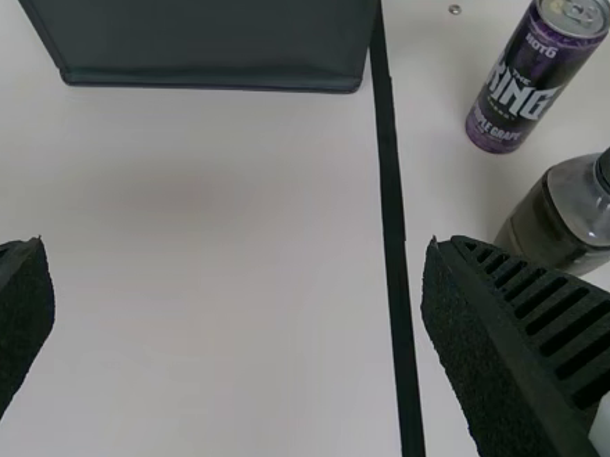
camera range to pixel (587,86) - 0.56 meters
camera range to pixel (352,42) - 0.48 meters
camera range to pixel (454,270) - 0.10 meters
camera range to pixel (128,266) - 0.45 meters
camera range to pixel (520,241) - 0.42 meters
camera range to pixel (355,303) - 0.45 meters
